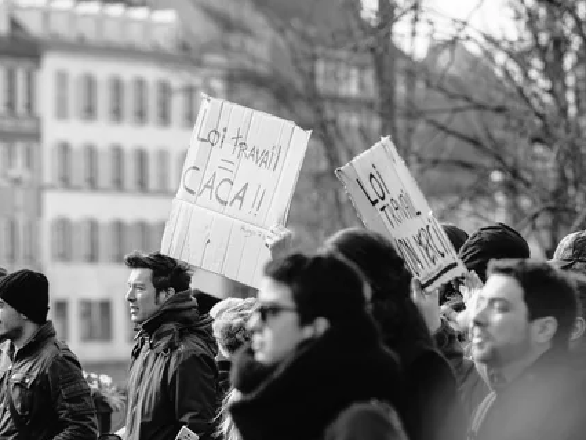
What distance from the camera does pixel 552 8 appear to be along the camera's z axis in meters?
18.5

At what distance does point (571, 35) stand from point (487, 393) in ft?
37.7

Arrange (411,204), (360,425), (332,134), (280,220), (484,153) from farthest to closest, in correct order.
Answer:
1. (332,134)
2. (484,153)
3. (280,220)
4. (411,204)
5. (360,425)

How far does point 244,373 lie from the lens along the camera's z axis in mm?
6463

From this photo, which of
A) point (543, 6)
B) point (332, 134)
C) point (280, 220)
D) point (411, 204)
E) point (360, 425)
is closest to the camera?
point (360, 425)

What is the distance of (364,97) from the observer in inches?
1286

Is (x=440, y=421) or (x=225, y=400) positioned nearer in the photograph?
(x=440, y=421)

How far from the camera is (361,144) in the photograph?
3152cm

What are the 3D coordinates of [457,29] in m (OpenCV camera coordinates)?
(1.27, -1.47, 19.10)

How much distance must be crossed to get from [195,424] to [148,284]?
2.81 feet

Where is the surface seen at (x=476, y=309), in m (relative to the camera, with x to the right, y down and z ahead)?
(0.53, 0.26, 7.15)

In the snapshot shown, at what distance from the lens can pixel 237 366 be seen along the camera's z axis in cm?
654

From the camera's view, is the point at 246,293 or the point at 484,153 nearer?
the point at 484,153

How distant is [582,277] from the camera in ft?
31.3

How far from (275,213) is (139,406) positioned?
1456 millimetres

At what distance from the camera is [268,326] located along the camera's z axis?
252 inches

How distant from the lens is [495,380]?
7.19m

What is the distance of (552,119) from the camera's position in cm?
2019

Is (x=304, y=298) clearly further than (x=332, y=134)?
No

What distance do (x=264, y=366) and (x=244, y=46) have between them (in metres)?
28.3

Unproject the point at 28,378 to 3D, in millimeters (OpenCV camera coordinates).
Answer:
(-1224, 733, 11408)

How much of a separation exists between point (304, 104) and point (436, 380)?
2739cm

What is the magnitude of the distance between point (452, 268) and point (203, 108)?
294cm
